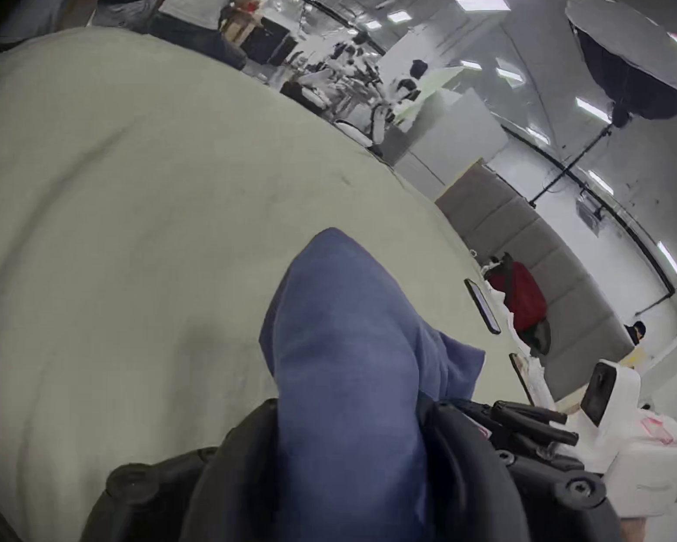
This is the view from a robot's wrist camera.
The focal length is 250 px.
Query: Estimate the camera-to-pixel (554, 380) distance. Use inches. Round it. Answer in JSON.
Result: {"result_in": 22}
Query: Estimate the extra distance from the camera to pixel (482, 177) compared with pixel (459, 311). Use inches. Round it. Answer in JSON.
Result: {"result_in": 24}
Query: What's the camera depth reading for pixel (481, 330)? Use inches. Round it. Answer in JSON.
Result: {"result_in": 17}
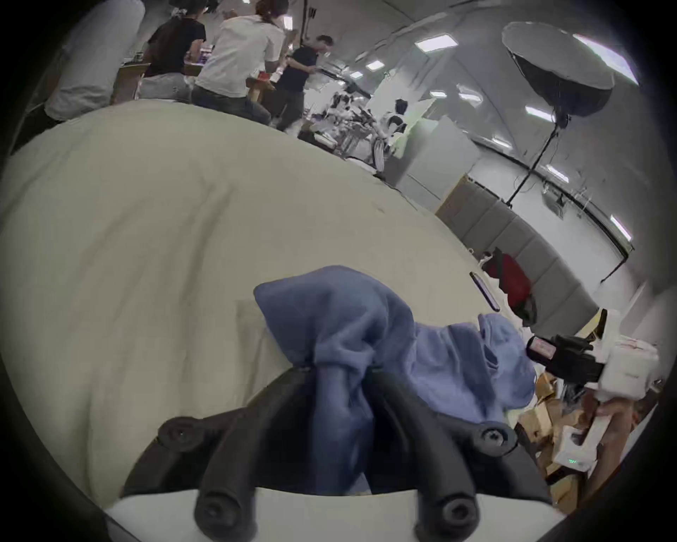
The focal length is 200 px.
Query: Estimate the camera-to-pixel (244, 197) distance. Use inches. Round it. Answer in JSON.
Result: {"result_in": 8}
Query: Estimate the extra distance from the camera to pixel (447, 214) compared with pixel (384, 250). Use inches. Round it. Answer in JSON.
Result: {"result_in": 33}
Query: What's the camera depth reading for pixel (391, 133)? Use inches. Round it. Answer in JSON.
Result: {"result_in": 93}
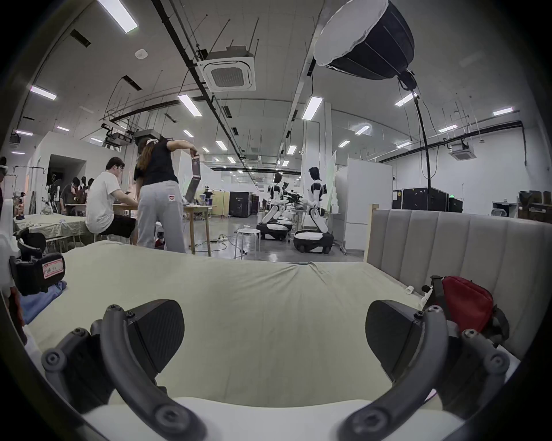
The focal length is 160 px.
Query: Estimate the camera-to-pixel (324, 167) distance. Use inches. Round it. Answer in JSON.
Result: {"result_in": 218}
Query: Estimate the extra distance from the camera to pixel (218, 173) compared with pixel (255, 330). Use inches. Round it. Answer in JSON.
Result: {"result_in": 284}
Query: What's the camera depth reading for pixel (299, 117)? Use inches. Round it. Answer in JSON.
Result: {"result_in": 232}
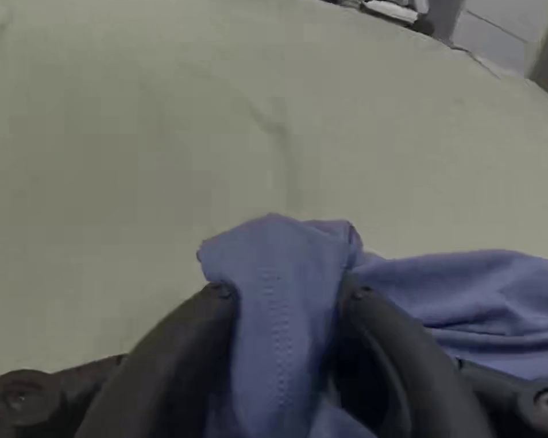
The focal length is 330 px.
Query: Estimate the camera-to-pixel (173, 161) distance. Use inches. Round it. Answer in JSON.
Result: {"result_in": 9}
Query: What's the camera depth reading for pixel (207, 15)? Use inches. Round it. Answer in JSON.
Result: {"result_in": 18}
